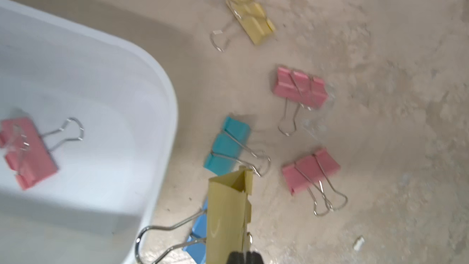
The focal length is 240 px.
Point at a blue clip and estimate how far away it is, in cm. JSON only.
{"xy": [195, 250], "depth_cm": 21.6}
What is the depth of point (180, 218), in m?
0.226
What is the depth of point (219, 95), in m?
0.238
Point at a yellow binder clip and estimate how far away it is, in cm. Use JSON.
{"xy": [247, 10], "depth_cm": 23.0}
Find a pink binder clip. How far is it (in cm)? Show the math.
Location: (313, 168)
Edge pixels: (304, 156), (330, 210)
Size in the image = √((330 − 304)² + (210 − 156)²) = 60 px
Physical size ≈ 6.1 cm
Distance = focal length × physical size ÷ size in the image = 240 × 6.1 ÷ 60 = 24.4 cm
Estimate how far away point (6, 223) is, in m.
0.189
